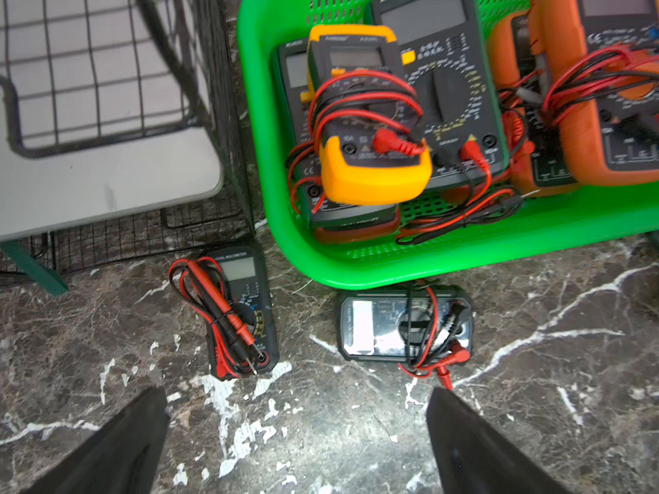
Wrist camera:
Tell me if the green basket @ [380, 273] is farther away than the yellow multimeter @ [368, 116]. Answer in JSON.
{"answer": true}
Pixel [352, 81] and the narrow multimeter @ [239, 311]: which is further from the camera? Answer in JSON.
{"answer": "narrow multimeter @ [239, 311]"}
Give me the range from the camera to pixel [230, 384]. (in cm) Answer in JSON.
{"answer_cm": 27.2}
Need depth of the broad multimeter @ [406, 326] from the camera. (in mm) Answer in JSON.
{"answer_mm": 260}
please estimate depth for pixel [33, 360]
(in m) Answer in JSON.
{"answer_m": 0.248}
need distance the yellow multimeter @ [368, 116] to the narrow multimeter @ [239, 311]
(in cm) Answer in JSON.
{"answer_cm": 19.1}
